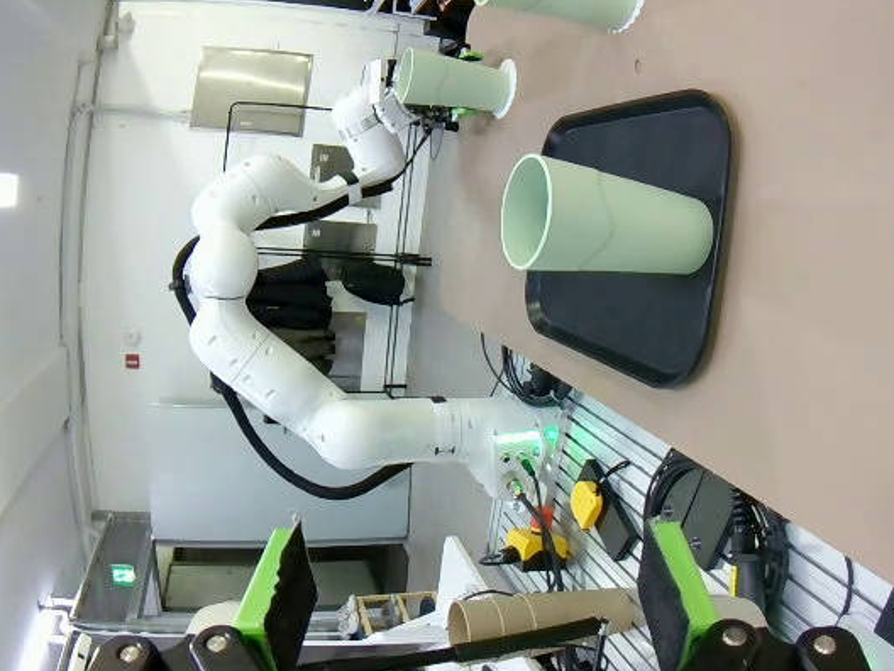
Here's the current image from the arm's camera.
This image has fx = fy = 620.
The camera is 13.9 inches above the tabletop.
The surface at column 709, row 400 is 0.0 inches above the tabletop.
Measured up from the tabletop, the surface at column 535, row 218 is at 5.2 inches.
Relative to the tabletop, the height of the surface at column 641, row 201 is 3.0 inches.
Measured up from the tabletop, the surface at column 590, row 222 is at 5.0 inches.
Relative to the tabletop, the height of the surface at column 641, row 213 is 3.0 inches.
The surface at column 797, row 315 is 0.0 inches above the tabletop.
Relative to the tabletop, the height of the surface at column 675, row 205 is 1.5 inches.
